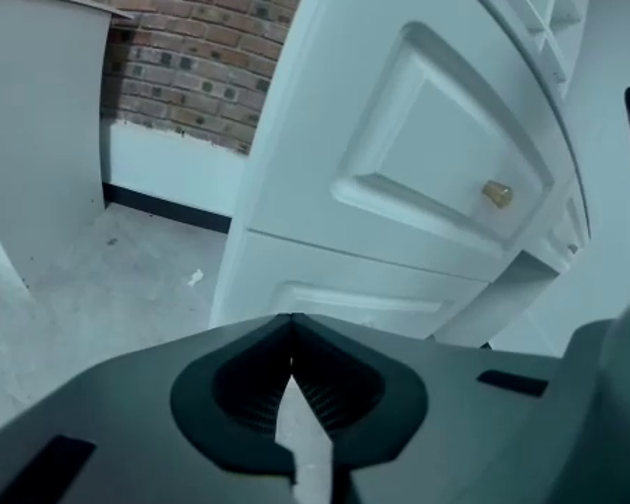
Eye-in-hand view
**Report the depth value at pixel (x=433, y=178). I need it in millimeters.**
150 mm

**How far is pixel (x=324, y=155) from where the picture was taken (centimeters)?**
12 cm

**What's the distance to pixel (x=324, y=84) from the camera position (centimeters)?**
9 cm

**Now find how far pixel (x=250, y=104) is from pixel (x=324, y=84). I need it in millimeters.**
686 mm

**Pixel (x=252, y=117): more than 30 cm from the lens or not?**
yep

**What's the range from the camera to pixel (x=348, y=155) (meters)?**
0.13 m

